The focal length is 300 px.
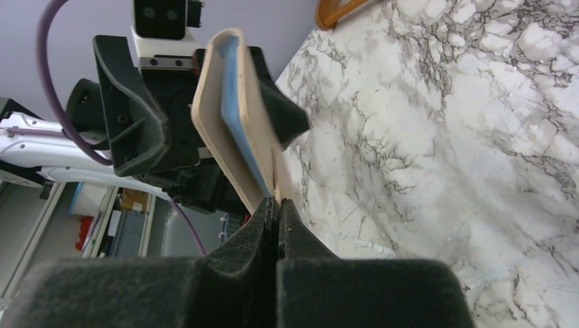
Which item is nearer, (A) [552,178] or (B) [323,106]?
(A) [552,178]

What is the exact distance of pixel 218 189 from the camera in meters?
0.482

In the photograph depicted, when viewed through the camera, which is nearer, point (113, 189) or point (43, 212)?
point (43, 212)

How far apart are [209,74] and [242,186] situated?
0.055m

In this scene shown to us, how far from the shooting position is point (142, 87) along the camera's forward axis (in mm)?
189

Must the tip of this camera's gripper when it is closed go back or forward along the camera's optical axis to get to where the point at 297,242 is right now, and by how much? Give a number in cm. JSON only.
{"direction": "back", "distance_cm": 6.2}

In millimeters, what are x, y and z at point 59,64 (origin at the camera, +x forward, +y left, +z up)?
(581, 461, 201)

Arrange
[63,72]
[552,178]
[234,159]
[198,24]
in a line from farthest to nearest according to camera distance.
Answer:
[63,72] → [198,24] → [552,178] → [234,159]

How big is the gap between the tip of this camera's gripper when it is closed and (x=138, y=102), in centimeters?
10.6

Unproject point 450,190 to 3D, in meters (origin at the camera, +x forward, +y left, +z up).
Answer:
(0.255, -0.138, -0.022)

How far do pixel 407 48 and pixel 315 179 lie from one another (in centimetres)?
20.1

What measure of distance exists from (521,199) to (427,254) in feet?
0.271

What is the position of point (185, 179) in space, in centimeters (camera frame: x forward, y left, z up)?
(44.0, 15.7, -2.0)

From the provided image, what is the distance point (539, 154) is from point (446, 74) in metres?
0.120

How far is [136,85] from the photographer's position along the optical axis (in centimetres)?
18.9

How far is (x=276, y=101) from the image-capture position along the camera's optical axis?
0.227m

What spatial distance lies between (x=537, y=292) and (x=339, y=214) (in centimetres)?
19.7

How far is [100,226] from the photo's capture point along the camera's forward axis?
2.033 m

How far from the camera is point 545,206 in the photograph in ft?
0.652

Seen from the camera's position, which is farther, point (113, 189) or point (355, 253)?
point (113, 189)

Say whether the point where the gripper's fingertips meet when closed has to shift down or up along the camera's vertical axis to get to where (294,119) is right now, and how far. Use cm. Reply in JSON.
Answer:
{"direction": "up", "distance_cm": 5.1}

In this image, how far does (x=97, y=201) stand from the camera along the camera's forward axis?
7.305 ft

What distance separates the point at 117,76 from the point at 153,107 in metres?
0.052

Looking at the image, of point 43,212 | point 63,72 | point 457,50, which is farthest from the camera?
point 43,212

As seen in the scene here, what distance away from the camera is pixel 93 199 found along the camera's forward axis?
2.216 m

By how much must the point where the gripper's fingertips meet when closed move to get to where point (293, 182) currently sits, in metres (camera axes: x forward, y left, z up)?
(0.308, -0.009, -0.006)

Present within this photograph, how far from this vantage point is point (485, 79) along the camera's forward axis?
0.856 feet
